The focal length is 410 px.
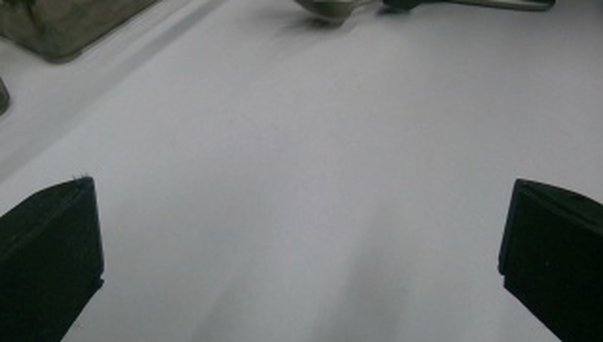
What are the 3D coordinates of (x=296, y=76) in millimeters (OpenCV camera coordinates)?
(-3, -50, 218)

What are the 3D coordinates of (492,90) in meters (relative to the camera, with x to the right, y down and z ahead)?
(0.103, -0.044, 0.233)

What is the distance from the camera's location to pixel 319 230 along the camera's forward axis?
16.1 centimetres

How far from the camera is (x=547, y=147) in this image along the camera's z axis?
0.691ft

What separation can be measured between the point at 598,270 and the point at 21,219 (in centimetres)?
9.3

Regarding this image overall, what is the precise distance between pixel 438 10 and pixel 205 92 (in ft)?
0.572

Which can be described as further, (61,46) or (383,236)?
(61,46)

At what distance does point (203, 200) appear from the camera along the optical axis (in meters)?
0.162

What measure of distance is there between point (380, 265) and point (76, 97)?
0.509 ft

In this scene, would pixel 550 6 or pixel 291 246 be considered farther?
pixel 550 6

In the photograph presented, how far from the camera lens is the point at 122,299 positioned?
0.434ft

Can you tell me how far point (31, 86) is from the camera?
0.610 ft

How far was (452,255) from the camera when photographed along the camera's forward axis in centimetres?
16.3

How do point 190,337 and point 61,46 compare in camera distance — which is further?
point 61,46

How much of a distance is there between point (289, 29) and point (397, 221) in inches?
5.37

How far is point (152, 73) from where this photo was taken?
0.669 ft

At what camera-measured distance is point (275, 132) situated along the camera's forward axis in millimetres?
191

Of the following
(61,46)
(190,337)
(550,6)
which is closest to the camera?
(190,337)

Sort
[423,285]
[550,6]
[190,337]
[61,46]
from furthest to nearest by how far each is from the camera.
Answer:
[550,6], [61,46], [423,285], [190,337]

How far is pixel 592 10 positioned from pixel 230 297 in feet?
1.069

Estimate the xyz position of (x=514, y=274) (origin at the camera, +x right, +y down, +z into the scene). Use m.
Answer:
(0.041, 0.020, 0.083)

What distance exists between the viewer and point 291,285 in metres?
0.145

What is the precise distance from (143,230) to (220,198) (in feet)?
0.106
